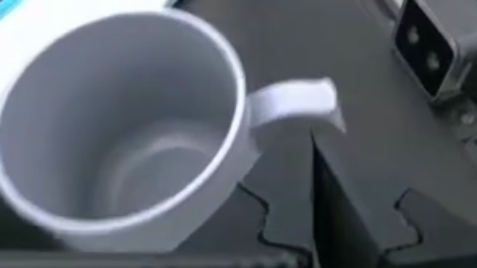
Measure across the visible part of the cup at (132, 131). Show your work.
Physical size ≈ 8.4 cm
Opposite edges: (18, 214), (237, 56)
Size in pixels = √((237 - 18)² + (214 - 56)²) = 270 px
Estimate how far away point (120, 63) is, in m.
0.212
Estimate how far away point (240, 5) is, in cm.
32.8
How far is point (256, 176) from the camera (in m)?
0.077
